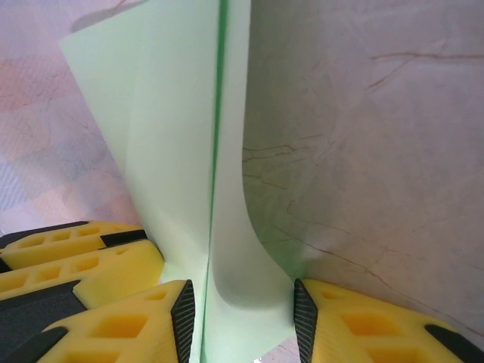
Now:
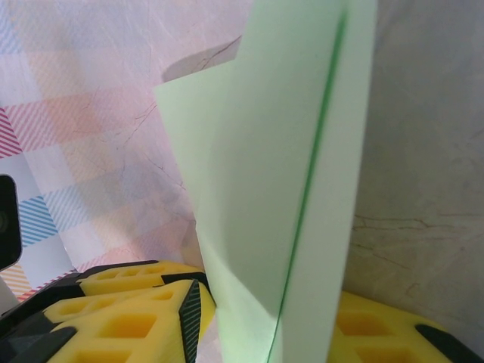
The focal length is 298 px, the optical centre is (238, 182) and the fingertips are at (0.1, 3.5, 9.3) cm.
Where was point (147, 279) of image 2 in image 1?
[85, 242]
